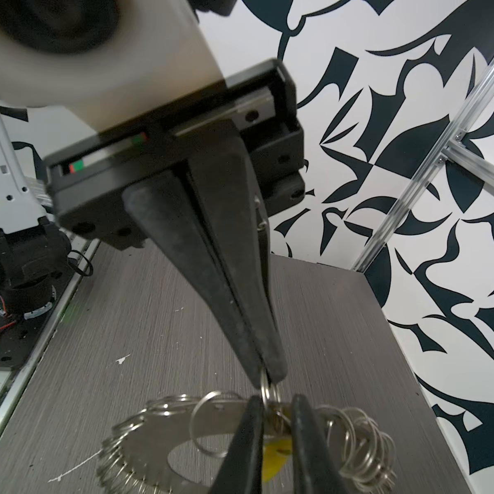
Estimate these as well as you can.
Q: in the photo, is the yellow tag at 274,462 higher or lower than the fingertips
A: lower
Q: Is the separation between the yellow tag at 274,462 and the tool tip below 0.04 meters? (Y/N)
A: Y
